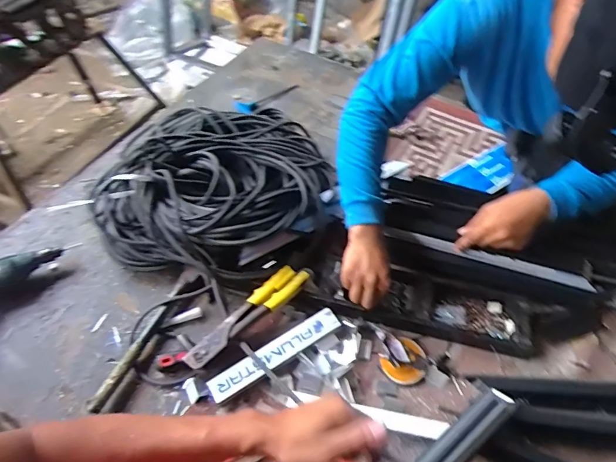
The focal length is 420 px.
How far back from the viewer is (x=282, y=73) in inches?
49.10

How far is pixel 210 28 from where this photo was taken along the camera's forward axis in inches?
85.14

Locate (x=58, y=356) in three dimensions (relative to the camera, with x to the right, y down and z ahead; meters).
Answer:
(-0.425, 0.214, 0.719)

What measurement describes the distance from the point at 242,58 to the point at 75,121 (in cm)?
100.0

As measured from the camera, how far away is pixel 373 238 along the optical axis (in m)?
0.72

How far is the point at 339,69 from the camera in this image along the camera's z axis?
3.876ft

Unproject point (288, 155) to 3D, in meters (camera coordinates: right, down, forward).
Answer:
(-0.042, -0.160, 0.895)

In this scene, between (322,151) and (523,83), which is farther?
(322,151)

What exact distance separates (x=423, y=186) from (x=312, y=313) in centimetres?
38.2

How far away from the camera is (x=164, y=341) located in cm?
73.7

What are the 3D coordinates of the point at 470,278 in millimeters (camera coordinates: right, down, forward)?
(302, 89, 784)

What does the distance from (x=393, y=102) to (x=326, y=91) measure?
19.73 inches

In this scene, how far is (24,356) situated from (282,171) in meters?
0.56

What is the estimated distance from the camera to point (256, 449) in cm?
41.1

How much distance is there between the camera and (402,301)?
2.606ft

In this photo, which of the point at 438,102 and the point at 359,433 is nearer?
the point at 359,433

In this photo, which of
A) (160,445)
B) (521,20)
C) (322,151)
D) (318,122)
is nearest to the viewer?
(160,445)

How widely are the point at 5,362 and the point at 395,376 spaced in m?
0.65

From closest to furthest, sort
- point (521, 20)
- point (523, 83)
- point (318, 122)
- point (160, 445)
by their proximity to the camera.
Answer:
point (160, 445), point (521, 20), point (523, 83), point (318, 122)

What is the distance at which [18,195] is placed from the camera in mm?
1558

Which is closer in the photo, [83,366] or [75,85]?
[83,366]

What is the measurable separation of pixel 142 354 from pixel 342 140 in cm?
52.3

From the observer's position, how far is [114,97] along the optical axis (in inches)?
75.80
